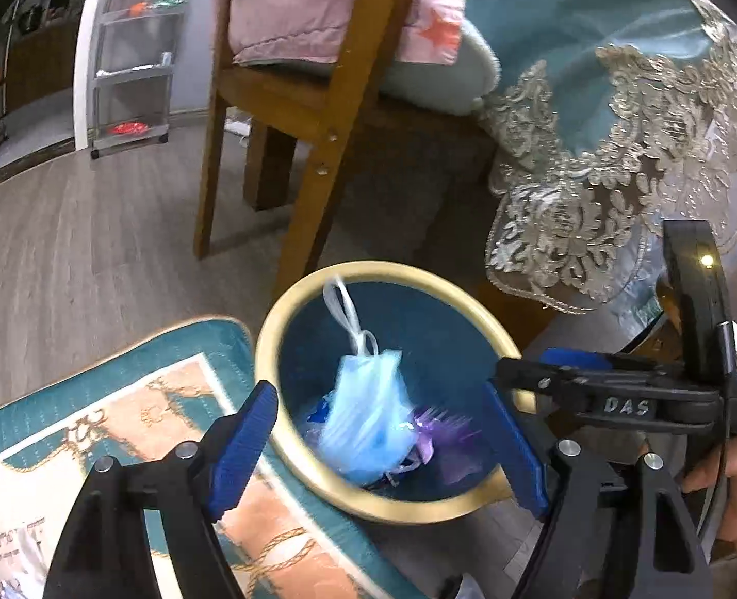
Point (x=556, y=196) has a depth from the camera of 26.3cm.
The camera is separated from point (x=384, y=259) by 81.4cm.
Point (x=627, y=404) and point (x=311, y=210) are 33.2cm apart.
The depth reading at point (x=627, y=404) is 10.0cm.
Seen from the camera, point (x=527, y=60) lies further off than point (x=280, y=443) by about 7.0cm.
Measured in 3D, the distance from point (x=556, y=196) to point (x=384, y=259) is 57.0cm.
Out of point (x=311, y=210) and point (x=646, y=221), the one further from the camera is point (x=311, y=210).
